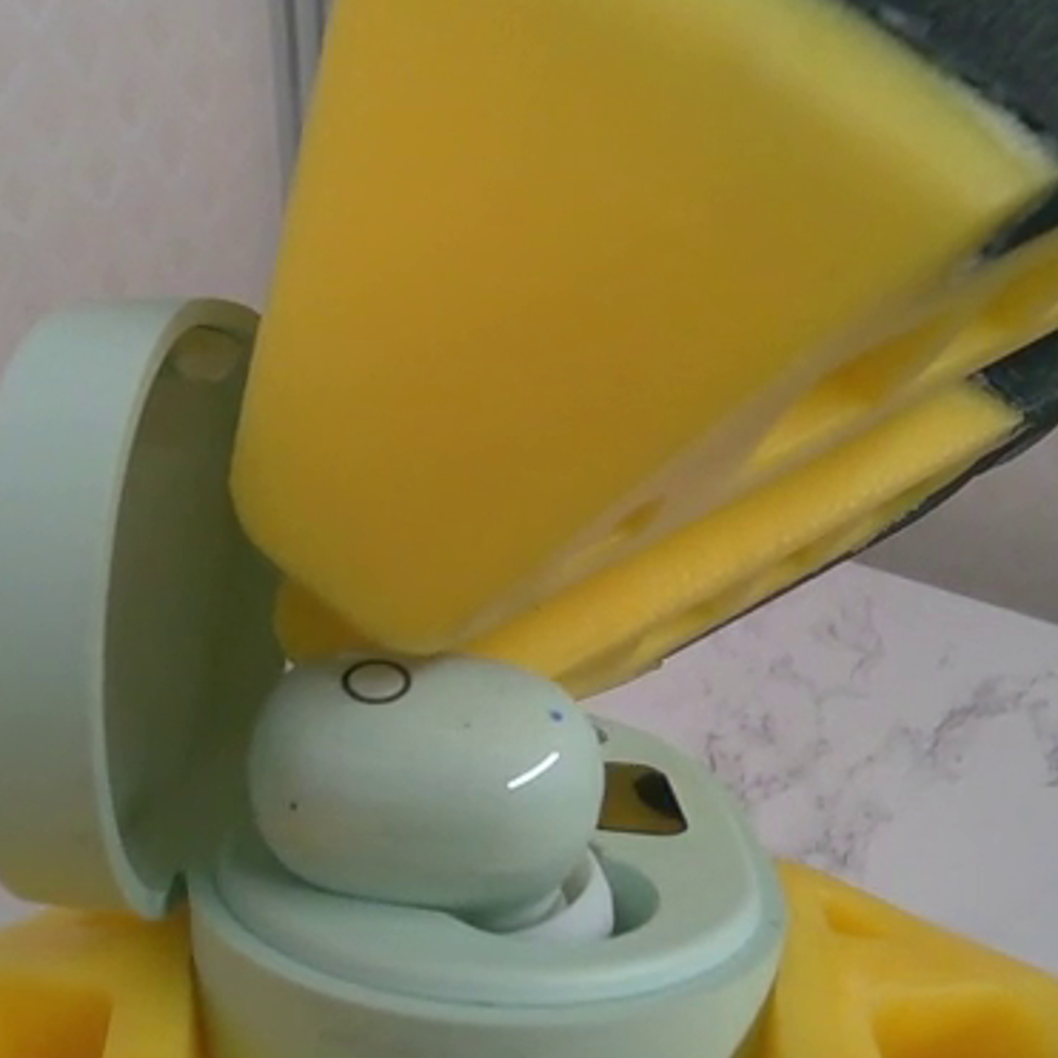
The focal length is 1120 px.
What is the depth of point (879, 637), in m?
0.630
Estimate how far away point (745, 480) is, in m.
0.062
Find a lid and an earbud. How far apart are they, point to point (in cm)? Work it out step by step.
Lid: at (78, 802), depth ~ 5.6 cm
Earbud: at (434, 782), depth ~ 6.0 cm
Gap across the image ~ 1.8 cm
Depth gap = 6.0 - 5.6 = 0.4 cm
Total distance = sqrt(gap across the image**2 + depth gap**2) = sqrt(1.8**2 + 0.4**2) = 1.8 cm
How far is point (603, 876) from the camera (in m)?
0.073
